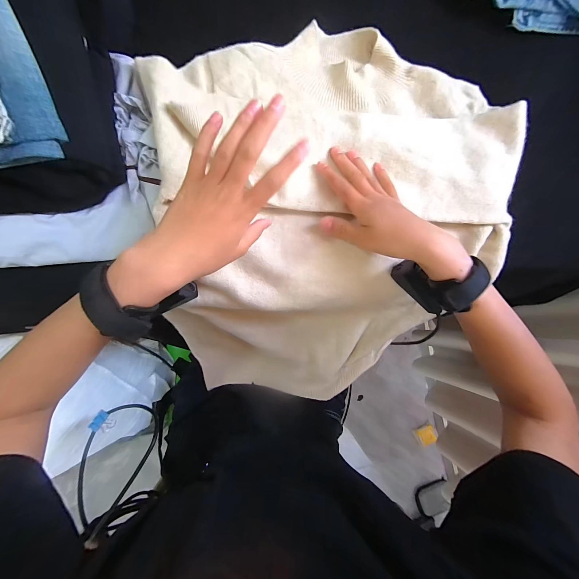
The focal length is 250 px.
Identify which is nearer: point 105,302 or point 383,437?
point 105,302

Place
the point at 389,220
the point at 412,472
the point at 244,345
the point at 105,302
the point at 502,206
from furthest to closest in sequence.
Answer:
the point at 412,472, the point at 244,345, the point at 502,206, the point at 389,220, the point at 105,302

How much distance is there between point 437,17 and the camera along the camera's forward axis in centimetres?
36.0

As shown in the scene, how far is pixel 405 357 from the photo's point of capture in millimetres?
1066

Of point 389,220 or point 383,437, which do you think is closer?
point 389,220

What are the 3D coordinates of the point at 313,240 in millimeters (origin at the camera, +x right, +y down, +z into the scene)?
(29, -58, 296)

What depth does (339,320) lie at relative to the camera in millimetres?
389

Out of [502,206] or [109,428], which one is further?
[109,428]

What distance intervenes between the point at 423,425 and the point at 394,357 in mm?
293

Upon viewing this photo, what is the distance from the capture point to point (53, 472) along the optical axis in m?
0.387

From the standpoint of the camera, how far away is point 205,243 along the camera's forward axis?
0.636 ft

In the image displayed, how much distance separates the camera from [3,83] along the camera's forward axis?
18.9 cm

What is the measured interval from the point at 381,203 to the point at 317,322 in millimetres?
201

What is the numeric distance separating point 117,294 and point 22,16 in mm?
229

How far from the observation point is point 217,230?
196 millimetres

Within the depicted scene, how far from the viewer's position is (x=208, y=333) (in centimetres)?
38.9

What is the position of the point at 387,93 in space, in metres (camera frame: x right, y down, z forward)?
(0.123, -0.246, 0.313)

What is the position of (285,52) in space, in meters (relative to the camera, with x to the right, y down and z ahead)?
(-0.005, -0.282, 0.296)

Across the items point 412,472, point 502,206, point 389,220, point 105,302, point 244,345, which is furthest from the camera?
point 412,472

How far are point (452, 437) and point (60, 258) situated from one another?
1.010 m

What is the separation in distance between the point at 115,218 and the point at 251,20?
1.200 ft

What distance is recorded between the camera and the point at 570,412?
0.230m

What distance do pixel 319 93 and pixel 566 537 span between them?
0.459 meters
